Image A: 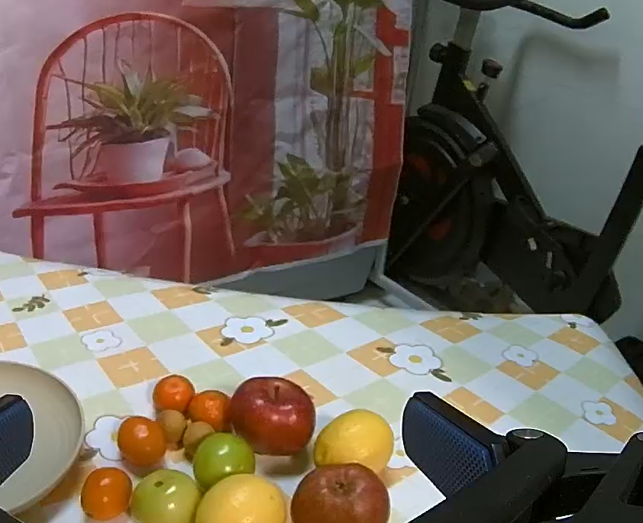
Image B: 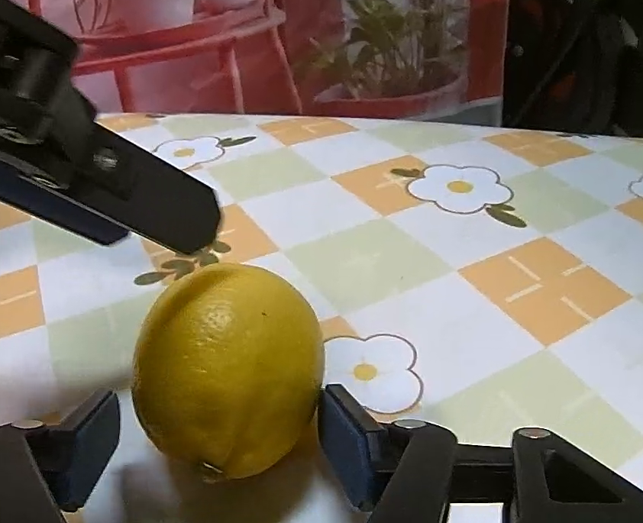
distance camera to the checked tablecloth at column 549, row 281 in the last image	22.9 centimetres
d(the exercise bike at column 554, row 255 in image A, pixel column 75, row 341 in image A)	104.1 centimetres
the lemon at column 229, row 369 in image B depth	12.5 centimetres
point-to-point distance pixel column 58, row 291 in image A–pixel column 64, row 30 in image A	52.1 centimetres
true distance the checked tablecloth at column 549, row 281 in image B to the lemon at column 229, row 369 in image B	15.8 centimetres
